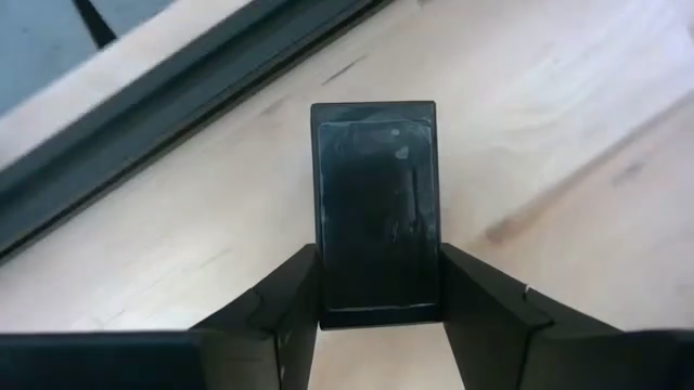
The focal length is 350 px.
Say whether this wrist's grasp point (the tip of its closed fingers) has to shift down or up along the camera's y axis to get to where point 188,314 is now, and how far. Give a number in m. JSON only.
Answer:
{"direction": "down", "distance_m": 0.028}

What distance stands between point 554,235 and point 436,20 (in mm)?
99

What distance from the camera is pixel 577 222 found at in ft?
0.47

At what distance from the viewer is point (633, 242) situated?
0.467ft

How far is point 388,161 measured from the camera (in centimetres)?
9.4

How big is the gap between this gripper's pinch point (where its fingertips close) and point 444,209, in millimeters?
45

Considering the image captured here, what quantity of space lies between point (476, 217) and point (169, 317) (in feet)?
0.43

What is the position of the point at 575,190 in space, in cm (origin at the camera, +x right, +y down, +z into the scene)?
(9.2, -0.3, 14.2)

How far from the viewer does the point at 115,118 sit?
0.431ft

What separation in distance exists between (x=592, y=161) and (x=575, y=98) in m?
0.03

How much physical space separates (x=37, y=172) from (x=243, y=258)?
0.08m

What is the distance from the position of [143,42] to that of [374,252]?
4.86 inches

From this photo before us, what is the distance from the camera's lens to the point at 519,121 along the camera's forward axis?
14.1 cm

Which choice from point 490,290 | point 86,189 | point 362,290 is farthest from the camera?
point 86,189

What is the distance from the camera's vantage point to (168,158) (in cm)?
13.9

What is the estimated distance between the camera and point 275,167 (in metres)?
0.14

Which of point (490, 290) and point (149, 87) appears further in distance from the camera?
point (149, 87)

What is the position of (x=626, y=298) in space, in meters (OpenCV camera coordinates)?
(0.114, 0.041, 0.143)

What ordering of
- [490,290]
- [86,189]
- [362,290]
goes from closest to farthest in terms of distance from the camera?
[490,290]
[362,290]
[86,189]

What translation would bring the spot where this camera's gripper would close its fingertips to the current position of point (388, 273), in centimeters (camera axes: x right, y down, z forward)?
(0.0, 0.1, -1.6)

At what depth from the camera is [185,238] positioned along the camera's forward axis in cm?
14.0

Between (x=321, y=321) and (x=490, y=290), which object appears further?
(x=321, y=321)

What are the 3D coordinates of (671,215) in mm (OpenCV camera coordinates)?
(132, 7, 142)

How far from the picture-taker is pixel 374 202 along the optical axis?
0.307 ft

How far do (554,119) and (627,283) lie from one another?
0.07 metres

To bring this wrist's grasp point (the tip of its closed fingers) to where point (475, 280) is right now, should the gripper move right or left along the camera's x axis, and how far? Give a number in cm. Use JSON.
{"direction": "right", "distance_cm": 1.8}

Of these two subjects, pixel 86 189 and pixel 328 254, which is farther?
pixel 86 189
